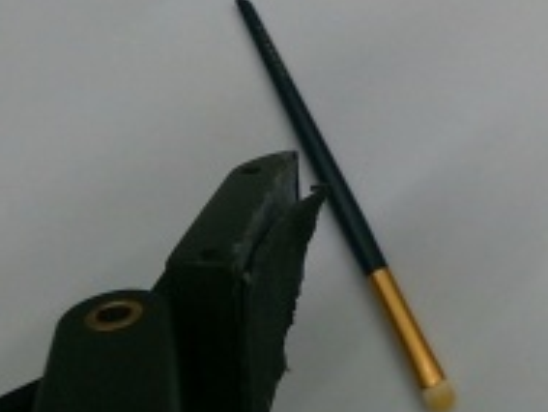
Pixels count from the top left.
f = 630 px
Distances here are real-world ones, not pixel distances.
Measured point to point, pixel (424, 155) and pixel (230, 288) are 5.6 inches apart.
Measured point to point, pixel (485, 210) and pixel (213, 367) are 5.5 inches apart.
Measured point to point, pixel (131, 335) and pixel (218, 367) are 0.5 inches apart.
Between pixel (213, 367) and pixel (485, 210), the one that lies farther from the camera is pixel (485, 210).
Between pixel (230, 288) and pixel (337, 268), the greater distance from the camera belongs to pixel (337, 268).
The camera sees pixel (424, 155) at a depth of 7.9 inches.
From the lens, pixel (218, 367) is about 3.0 inches away.
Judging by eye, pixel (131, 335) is 2.7 inches from the camera.
